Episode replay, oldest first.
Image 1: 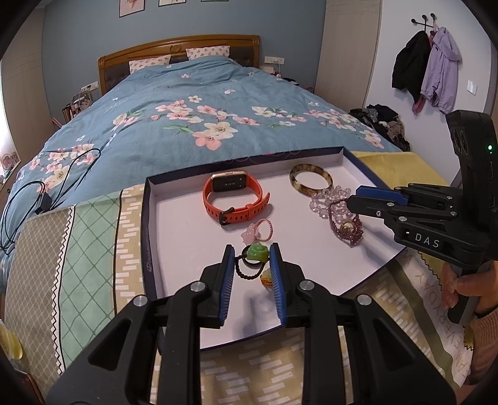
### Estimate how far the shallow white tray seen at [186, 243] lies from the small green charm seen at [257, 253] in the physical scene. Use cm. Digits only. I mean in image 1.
8.8

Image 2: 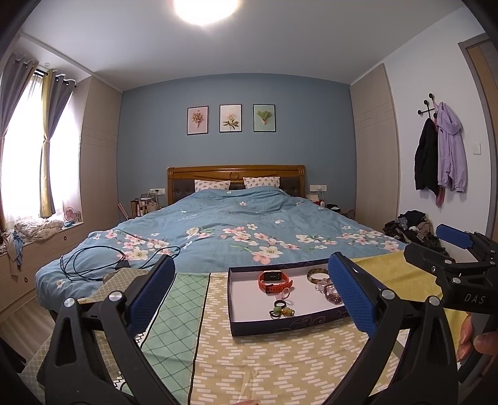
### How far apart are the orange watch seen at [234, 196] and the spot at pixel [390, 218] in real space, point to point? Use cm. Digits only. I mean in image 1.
16.8

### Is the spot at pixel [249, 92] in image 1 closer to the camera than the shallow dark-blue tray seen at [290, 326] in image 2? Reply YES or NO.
NO

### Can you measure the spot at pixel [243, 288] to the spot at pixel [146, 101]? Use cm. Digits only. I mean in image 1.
79.8

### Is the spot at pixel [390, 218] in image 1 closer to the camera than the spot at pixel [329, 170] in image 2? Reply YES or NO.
YES

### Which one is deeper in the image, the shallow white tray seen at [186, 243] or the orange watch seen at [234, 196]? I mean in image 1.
orange watch

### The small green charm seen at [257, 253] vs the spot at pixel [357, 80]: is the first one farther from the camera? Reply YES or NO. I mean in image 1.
NO

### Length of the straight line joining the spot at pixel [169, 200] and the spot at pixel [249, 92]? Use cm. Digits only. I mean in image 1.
94.4

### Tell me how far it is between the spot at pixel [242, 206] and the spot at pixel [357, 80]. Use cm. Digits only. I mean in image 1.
212.8

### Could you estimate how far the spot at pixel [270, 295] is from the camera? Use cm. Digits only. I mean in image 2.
34.6

